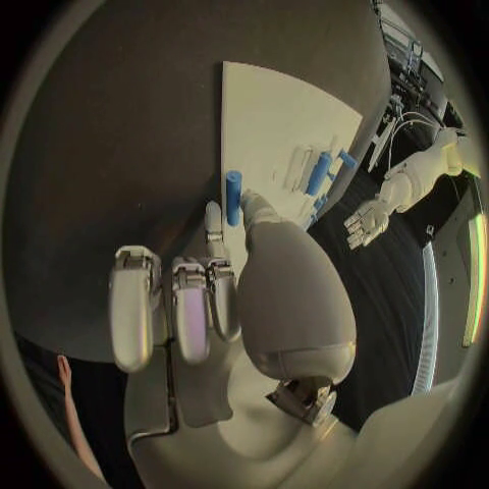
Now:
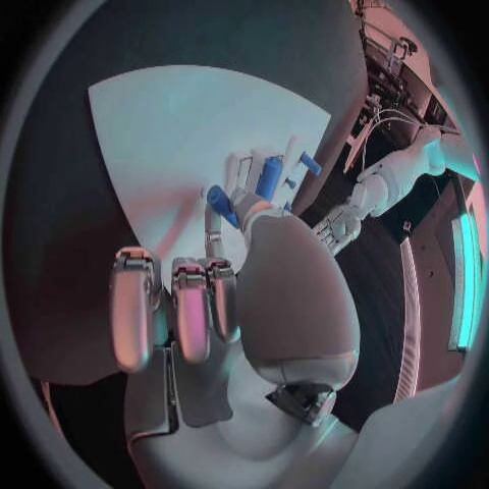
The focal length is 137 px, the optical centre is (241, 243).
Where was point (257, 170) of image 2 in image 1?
[312, 162]
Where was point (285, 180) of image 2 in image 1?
[327, 173]
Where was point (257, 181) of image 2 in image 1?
[311, 171]
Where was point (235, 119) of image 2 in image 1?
[303, 118]
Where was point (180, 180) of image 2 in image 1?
[263, 160]
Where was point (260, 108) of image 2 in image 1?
[318, 111]
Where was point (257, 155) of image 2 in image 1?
[315, 148]
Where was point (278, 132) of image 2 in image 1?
[326, 131]
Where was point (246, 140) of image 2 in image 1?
[307, 135]
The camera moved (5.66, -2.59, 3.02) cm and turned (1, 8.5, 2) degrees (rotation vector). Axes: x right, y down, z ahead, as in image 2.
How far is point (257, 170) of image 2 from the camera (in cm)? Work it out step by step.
Match in image 1: (312, 162)
Lens distortion: too large to triangulate
Depth by eye: about 15.7 cm
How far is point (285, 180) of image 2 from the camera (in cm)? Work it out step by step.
Match in image 1: (327, 173)
Lens distortion: too large to triangulate
Depth by eye: about 25.1 cm
